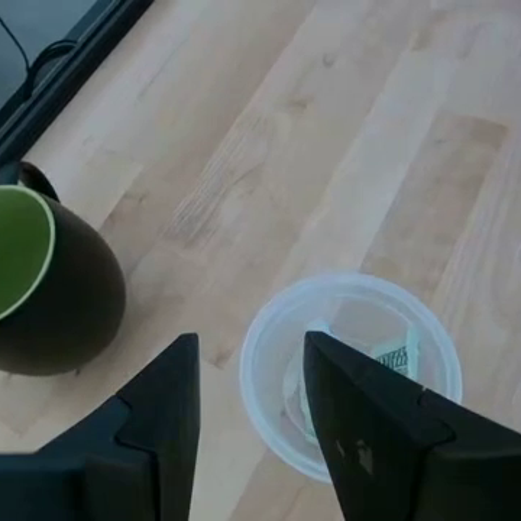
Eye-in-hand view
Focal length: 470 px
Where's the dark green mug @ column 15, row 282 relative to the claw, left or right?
left
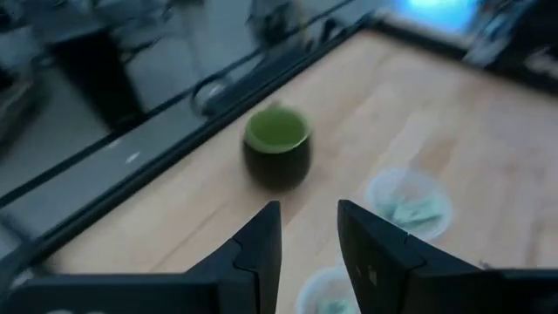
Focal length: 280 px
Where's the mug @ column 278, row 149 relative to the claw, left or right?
left
